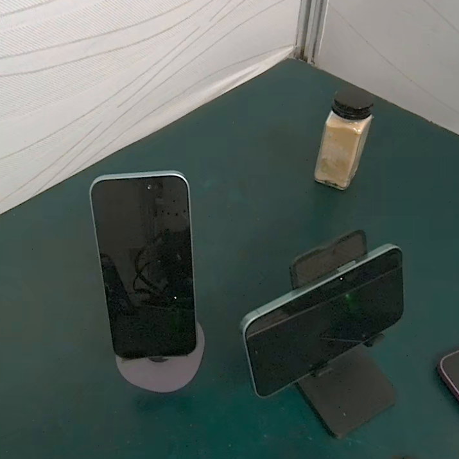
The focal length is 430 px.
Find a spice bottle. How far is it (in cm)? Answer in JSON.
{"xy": [346, 128], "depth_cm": 47.3}
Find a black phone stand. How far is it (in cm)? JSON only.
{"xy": [346, 389], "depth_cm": 37.1}
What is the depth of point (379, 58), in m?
0.678
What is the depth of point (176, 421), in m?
0.373
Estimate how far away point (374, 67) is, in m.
0.693
